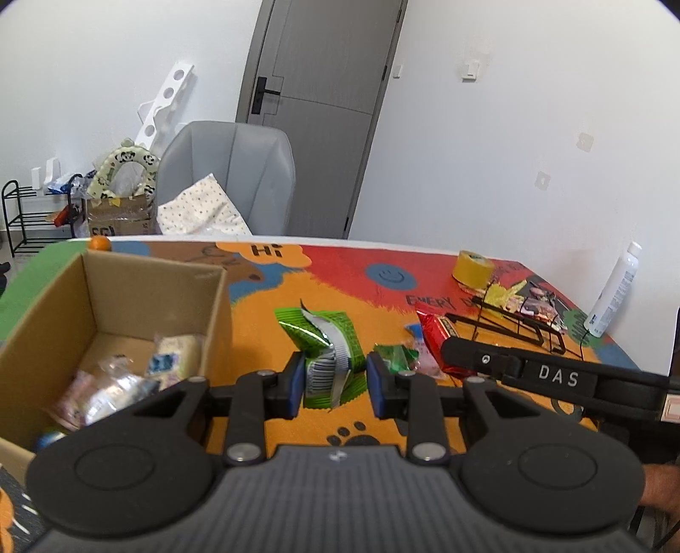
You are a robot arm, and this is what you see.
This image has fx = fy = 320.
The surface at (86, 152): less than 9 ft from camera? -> yes
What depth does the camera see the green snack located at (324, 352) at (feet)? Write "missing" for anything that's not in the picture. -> 0.5
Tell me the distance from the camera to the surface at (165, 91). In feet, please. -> 4.4
